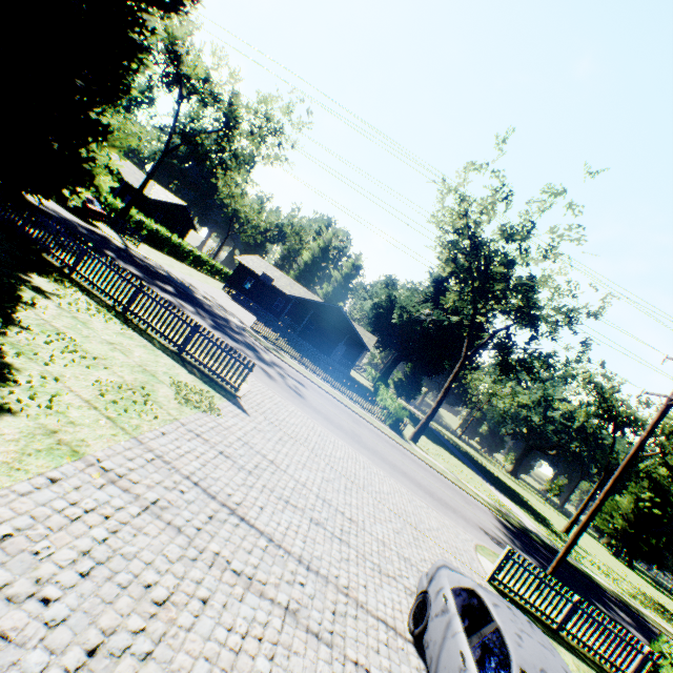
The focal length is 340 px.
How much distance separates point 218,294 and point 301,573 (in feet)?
111

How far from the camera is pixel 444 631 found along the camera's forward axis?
5.31 meters

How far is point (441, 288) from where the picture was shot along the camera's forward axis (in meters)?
52.3

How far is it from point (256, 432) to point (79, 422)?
15.8ft

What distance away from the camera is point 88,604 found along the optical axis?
3404mm

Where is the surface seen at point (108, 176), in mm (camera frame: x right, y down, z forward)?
(-9535, -6717, 14094)

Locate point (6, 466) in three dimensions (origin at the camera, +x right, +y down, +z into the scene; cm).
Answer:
(-408, 161, 416)

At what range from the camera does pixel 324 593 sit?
18.5ft

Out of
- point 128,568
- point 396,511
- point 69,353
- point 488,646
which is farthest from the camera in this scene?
point 396,511

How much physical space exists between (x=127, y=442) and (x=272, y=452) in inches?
162

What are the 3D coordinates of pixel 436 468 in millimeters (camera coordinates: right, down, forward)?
(6999, 9198, 23453)

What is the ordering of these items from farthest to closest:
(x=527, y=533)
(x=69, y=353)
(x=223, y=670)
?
(x=527, y=533) → (x=69, y=353) → (x=223, y=670)

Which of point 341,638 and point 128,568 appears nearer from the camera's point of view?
point 128,568

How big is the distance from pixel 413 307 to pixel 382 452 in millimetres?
39447

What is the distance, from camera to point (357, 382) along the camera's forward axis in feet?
155

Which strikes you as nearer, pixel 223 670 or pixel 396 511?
pixel 223 670

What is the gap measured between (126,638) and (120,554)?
96 centimetres

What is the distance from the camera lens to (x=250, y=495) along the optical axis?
22.4ft

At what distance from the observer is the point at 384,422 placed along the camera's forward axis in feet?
88.1

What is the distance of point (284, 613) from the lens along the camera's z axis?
15.7 feet

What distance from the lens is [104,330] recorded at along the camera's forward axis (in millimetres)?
9594

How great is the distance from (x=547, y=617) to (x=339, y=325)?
1200 inches

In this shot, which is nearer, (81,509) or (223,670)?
(223,670)
